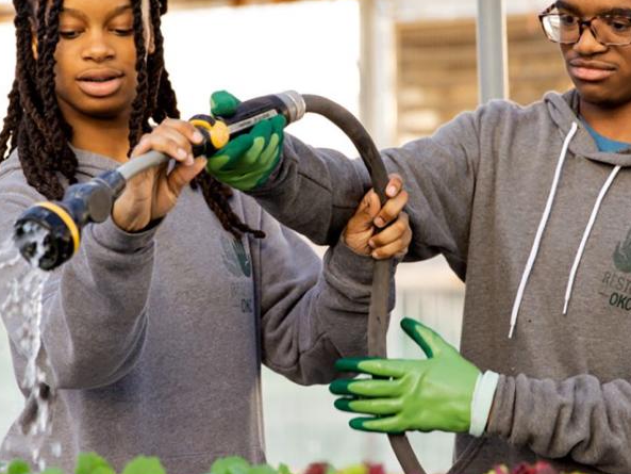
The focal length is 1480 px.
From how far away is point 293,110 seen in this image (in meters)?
1.76

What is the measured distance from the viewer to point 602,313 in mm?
1820

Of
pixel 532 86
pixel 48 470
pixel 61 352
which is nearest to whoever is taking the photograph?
pixel 48 470

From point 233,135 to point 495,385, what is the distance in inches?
16.3

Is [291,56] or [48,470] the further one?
[291,56]

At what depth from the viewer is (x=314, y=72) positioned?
6.02 metres

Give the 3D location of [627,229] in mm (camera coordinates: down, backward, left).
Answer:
(-9, -1840, -387)

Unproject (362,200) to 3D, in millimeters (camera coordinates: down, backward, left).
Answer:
(-45, -1840, -58)

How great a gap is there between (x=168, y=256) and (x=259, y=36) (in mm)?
4318

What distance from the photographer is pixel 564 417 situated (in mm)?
1670

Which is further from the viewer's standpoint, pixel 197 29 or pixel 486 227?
pixel 197 29

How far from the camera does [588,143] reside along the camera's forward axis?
6.23ft

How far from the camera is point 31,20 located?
186 centimetres

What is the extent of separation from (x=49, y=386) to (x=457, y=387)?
1.61 ft

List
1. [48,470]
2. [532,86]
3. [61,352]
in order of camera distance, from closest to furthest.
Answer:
[48,470] < [61,352] < [532,86]

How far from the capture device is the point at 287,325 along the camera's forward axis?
6.36 ft

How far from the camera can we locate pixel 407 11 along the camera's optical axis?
19.4 feet

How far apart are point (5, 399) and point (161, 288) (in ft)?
16.4

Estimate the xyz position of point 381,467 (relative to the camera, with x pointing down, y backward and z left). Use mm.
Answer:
(204, -1309, -58)

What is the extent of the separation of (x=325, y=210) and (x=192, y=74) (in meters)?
4.43

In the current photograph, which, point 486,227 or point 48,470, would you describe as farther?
point 486,227

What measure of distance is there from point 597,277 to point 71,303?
2.13 ft

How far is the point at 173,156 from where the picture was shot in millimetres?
1546
